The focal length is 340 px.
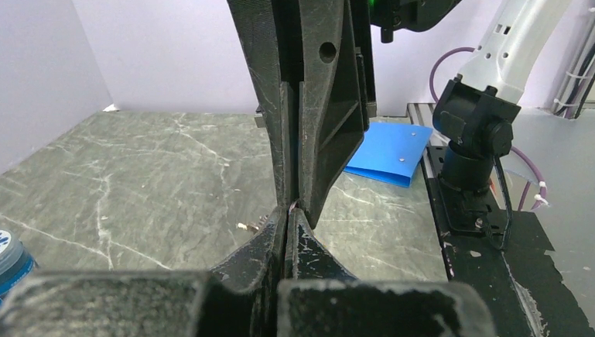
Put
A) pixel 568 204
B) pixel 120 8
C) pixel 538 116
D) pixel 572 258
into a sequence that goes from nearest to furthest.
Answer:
pixel 572 258 < pixel 568 204 < pixel 538 116 < pixel 120 8

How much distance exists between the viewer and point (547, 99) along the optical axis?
0.657 m

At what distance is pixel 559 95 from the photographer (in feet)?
2.072

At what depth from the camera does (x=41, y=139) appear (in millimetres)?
654

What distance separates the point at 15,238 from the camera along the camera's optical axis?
35.1cm

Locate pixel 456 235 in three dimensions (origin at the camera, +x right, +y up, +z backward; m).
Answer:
(0.195, -0.081, -0.402)

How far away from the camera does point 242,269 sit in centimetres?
8.0

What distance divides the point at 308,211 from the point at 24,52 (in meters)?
0.722

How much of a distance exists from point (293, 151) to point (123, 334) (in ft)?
0.423

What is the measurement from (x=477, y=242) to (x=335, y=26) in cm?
34.6

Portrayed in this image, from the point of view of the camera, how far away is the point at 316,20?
15.2 centimetres

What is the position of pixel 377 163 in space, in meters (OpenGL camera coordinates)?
(0.123, 0.007, -0.511)

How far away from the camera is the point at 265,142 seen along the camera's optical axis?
0.620m

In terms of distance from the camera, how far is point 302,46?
15.5 cm

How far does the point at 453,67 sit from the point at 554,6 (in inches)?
13.34

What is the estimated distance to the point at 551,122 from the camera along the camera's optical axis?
616 millimetres

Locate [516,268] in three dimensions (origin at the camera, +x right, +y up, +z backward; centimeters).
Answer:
(23.9, -10.9, -35.5)

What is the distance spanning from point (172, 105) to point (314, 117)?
2.439 feet

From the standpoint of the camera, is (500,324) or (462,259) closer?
(500,324)

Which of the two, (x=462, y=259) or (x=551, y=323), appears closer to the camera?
(x=551, y=323)

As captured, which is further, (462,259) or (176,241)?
(176,241)

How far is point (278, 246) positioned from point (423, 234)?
35.8cm

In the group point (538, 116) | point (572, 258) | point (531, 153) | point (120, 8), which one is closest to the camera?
point (572, 258)
